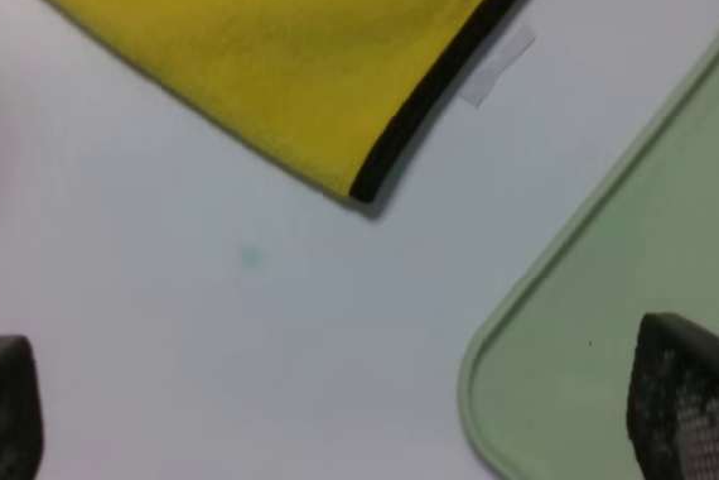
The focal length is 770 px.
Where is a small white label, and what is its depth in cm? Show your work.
Location: (496, 66)
Edges: (466, 101), (529, 27)
Apparent span = sqrt((529 - 466)^2 + (101 - 27)^2) = 97 px
True span: about 4.1 cm
Distance = focal length * true span / apparent span = 770 * 4.1 / 97 = 32.5 cm
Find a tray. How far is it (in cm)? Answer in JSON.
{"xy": [599, 368], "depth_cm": 31.3}
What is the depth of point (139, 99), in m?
0.30
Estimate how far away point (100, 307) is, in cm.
29.1
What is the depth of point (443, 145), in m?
0.31
